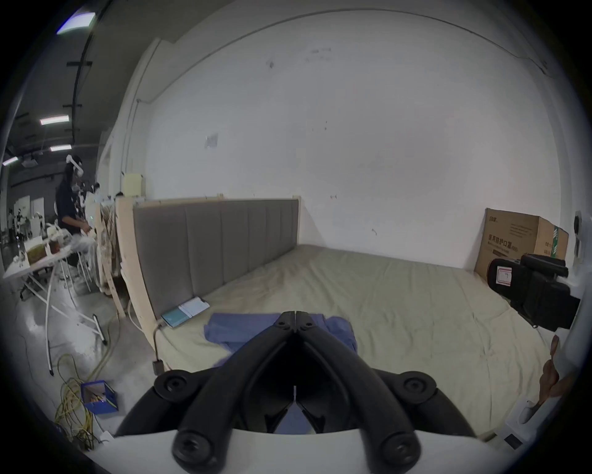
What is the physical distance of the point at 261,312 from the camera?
532 mm

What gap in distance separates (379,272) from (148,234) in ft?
3.41

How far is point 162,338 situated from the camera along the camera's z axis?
335mm

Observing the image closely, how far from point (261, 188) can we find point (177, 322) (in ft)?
4.26

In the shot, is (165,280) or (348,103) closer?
(165,280)

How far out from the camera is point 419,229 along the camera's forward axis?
1.05 m

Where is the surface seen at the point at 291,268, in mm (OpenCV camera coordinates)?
(-24, 159, 915)

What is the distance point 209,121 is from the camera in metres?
1.62

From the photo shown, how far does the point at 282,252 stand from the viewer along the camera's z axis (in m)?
1.15

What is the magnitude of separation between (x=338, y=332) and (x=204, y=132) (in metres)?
2.31

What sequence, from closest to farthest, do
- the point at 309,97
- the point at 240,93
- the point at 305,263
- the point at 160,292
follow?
the point at 160,292 → the point at 305,263 → the point at 309,97 → the point at 240,93

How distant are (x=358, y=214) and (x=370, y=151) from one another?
0.48 metres

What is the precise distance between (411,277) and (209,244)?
992mm

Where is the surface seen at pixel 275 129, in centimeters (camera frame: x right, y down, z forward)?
(-18.0, -95.0, 134.3)

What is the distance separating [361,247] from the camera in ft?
4.12

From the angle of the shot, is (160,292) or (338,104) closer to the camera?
(160,292)

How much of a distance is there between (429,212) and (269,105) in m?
1.62

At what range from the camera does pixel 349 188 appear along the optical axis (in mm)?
1211

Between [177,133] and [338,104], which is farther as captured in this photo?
[177,133]

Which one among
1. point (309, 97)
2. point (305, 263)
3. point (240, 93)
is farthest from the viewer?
point (240, 93)

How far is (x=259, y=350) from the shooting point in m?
0.07

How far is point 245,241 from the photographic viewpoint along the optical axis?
0.78 metres

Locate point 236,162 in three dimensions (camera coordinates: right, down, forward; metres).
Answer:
(-0.588, -0.743, 1.563)
